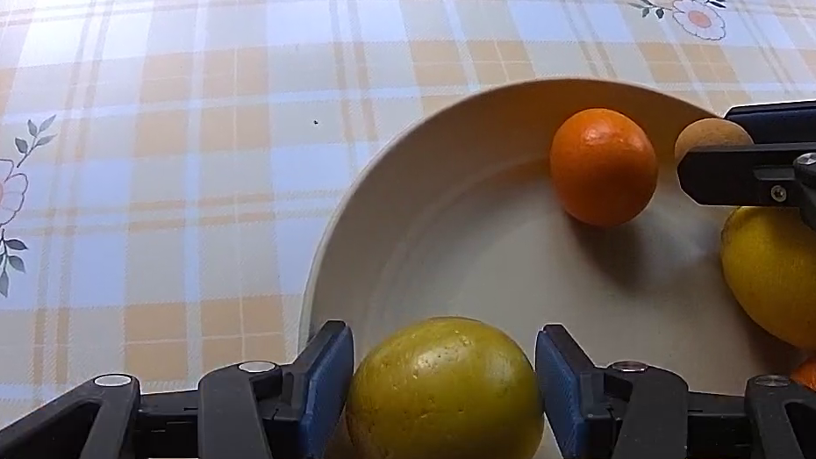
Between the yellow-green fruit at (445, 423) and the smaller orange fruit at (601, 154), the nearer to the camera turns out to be the yellow-green fruit.
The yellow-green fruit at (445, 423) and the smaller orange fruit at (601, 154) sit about 10 centimeters from each other.
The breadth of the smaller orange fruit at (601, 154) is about 3 centimeters.
